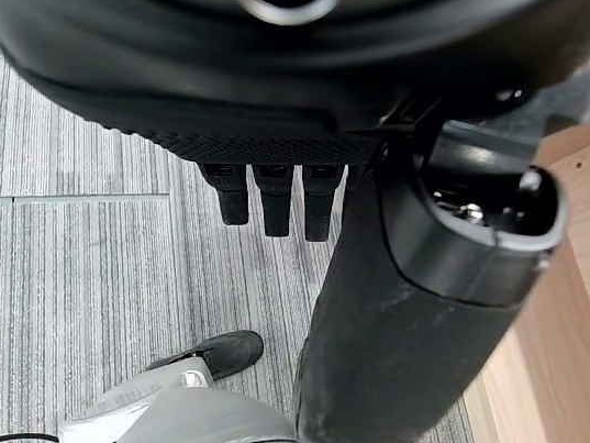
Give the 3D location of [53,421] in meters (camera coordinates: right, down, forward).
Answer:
(-0.357, 0.295, 0.506)

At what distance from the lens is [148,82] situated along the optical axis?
5.6 cm

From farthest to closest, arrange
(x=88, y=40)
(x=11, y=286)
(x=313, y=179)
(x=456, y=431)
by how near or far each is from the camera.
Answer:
(x=456, y=431) > (x=11, y=286) > (x=313, y=179) > (x=88, y=40)

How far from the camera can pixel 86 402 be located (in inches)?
20.52

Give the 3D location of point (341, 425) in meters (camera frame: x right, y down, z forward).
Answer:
(0.012, 0.055, 0.090)

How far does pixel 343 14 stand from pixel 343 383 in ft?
0.253

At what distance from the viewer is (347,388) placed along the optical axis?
0.082 metres

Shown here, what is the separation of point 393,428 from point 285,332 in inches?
22.41

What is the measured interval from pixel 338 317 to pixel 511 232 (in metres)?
0.040

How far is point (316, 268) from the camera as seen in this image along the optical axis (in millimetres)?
684

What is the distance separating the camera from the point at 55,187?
1.981ft

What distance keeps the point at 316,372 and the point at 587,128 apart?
800mm

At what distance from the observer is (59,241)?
0.570 metres

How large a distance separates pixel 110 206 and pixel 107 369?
274mm

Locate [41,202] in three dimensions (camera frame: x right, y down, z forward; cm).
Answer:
(-43.1, -3.2, 58.5)

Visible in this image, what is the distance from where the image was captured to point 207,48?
0.048 metres

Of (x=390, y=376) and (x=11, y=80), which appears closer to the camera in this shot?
(x=390, y=376)

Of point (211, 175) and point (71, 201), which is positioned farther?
point (71, 201)

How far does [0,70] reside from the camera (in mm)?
630

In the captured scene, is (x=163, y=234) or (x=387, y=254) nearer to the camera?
(x=387, y=254)

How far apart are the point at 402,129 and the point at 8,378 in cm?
67.4

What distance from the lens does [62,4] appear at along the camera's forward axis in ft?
0.149

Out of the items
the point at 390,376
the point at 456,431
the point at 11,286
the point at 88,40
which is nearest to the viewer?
the point at 88,40
